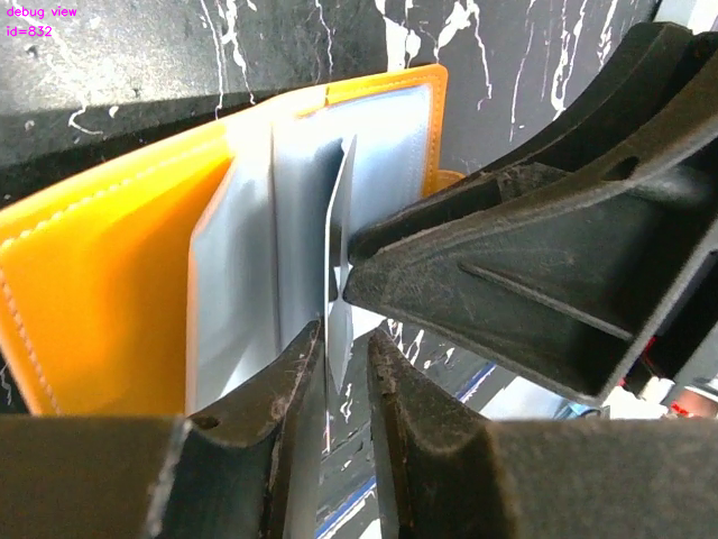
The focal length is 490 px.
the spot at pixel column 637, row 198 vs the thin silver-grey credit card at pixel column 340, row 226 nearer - the spot at pixel column 637, row 198
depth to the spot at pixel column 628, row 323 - 13 cm
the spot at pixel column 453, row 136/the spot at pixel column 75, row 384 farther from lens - the spot at pixel column 453, row 136
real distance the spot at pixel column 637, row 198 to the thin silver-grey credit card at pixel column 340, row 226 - 8 cm
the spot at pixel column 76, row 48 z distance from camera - 9 cm
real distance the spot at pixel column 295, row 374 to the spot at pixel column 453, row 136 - 14 cm
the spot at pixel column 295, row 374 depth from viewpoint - 10 cm
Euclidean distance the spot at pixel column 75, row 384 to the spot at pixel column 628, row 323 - 13 cm
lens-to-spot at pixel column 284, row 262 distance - 15 cm
